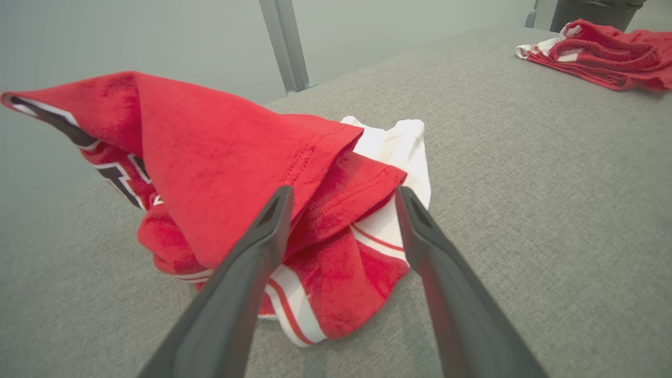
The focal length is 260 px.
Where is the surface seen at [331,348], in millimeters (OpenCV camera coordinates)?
(-2, 91, 137)

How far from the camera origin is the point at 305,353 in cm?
13.6

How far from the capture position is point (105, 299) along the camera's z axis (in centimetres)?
17.0

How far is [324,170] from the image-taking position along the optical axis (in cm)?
13.2

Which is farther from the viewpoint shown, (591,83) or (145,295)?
(591,83)

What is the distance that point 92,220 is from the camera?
233 millimetres

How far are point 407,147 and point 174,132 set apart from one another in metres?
0.158

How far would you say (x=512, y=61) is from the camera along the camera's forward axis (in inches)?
13.75

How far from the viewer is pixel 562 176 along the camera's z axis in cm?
19.7

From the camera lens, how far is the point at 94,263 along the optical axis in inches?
7.64

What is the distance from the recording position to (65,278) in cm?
18.8

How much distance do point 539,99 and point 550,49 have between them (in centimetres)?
12.7

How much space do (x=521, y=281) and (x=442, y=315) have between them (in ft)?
0.396

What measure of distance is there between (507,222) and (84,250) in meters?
0.331

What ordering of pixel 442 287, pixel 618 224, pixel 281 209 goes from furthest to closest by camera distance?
pixel 618 224, pixel 281 209, pixel 442 287

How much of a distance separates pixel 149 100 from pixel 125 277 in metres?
0.133

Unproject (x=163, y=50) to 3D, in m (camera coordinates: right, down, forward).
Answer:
(-0.345, -0.261, 0.502)

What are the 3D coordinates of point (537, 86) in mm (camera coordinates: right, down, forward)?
(236, -110, 292)

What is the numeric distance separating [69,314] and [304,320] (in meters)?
0.176

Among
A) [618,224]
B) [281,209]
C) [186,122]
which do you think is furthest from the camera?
[618,224]

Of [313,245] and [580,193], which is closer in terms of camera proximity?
[313,245]

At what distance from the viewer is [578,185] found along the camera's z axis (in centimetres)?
19.0

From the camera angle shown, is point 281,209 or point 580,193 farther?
point 580,193
